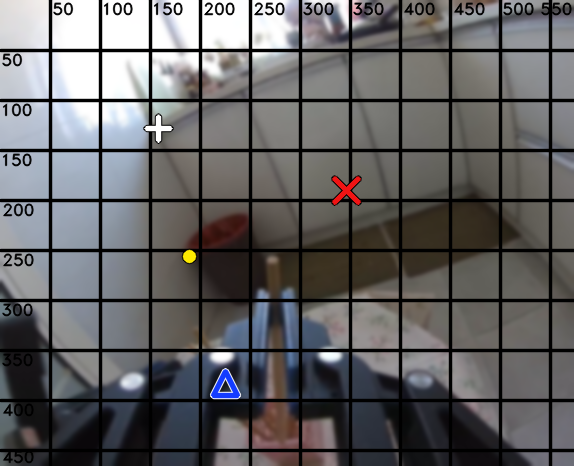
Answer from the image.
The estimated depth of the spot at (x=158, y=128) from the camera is 105.1 cm.
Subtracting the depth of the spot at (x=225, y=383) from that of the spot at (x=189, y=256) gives 103.7 cm.
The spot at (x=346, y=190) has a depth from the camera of 116.9 cm.
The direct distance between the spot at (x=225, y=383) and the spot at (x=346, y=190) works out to 115.1 cm.
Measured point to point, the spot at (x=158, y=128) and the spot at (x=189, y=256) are 54.8 cm apart.
